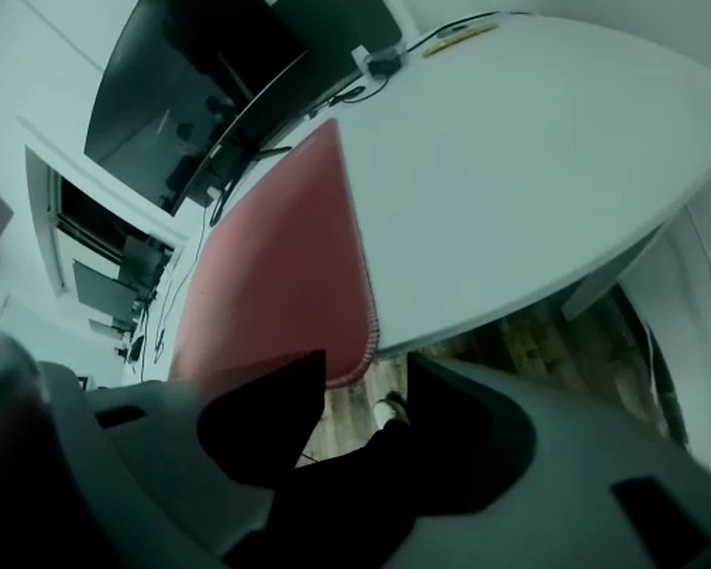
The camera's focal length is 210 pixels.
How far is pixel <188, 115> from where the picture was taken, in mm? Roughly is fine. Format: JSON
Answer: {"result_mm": 308}
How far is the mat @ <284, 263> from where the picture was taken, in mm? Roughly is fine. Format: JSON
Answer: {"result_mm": 204}
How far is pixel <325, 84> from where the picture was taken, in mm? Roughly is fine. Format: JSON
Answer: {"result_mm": 380}
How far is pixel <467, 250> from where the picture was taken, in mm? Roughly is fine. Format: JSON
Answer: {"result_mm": 107}
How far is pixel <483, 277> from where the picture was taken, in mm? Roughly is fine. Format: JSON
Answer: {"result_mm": 98}
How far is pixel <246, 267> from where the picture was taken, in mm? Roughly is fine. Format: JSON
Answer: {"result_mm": 258}
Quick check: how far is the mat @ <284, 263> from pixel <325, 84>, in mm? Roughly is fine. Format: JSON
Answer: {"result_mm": 493}
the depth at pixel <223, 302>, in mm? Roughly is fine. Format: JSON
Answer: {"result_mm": 263}
